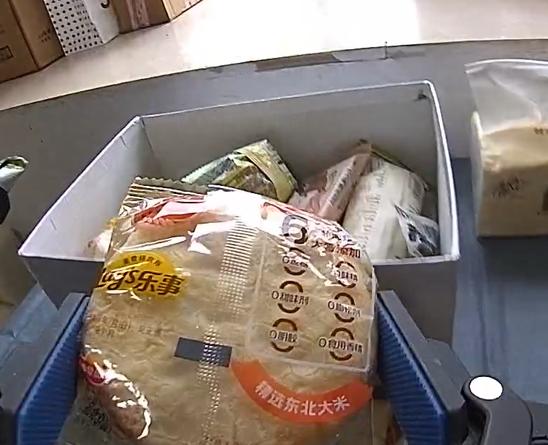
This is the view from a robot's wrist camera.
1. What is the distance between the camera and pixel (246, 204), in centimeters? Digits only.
12.4
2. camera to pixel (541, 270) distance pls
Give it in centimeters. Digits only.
31.3
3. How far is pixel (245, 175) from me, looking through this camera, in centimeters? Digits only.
36.7
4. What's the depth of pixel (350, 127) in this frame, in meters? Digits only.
0.383
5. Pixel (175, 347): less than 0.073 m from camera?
No.
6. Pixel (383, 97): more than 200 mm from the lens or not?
Yes.
